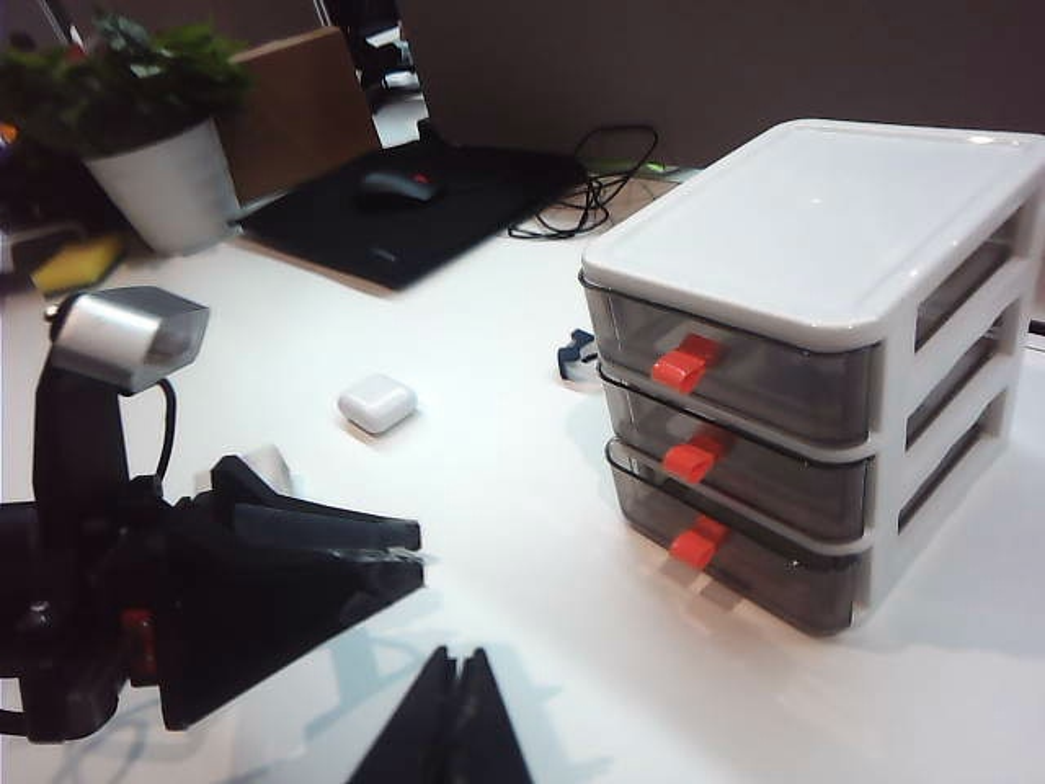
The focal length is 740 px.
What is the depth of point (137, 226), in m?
0.915
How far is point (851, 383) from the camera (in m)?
0.251
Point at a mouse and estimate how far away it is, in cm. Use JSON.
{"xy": [386, 188], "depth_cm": 82.2}
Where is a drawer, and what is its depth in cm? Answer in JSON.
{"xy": [813, 497], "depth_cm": 28.9}
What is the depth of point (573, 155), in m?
0.829
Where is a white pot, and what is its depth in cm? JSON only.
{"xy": [168, 187], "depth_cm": 88.4}
